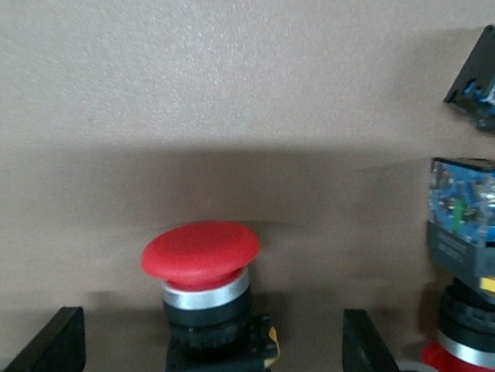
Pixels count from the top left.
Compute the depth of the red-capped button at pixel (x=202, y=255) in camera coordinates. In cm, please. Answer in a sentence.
From where the picture was taken, the red-capped button at pixel (x=202, y=255) is about 13.5 cm away.
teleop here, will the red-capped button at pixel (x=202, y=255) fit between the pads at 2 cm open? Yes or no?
no
